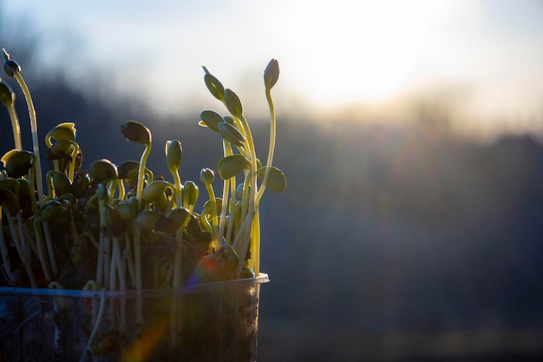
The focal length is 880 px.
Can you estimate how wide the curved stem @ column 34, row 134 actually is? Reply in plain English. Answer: Probably around 0.2 centimeters.
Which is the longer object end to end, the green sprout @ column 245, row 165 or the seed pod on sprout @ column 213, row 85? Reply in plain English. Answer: The green sprout is physically larger.
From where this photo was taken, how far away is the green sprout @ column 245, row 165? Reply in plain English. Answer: The depth is 34.4 centimeters.
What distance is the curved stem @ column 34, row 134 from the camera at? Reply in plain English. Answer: The camera is 35.3 centimeters from the curved stem @ column 34, row 134.
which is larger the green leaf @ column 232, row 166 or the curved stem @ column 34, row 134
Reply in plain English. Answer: The bigger one is the curved stem.
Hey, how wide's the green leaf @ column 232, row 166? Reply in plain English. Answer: Around 0.8 centimeters across.
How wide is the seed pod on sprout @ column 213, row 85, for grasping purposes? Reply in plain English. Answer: Just about 0.6 centimeters.
